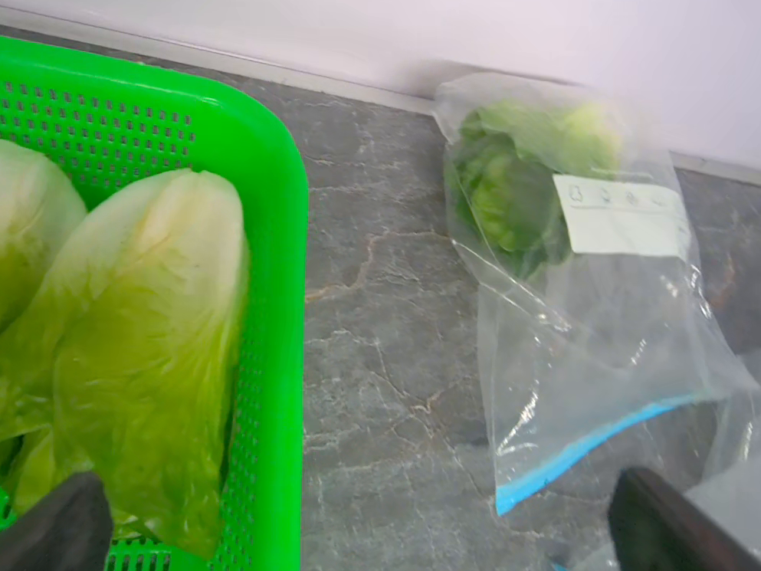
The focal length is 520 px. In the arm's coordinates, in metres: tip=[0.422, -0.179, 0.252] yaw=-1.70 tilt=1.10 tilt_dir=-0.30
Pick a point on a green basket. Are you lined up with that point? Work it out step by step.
Green basket: at (283, 313)
Where the gripper would land if lowered vertically: (223, 554)
Gap right in the image ≈ 0.011 m
Gap up in the image ≈ 0.093 m
Image right, in the arm's axes = (cos(yaw), sin(yaw)) = (cos(-1.70), sin(-1.70)) = (-0.129, -0.992)
Image up, in the arm's axes = (-sin(yaw), cos(yaw)) = (0.992, -0.129)
Move = gap right * image right + gap up * image up = 0.011 * (-0.129, -0.992) + 0.093 * (0.992, -0.129) = (0.091, -0.023) m
Target = tip + move = (0.422, -0.179) + (0.091, -0.023) = (0.513, -0.202) m
Length of the move = sqrt(0.091^2 + (-0.023)^2) = 0.094 m
Lined up (within 0.02 m)? 0.094 >= 0.02, so no
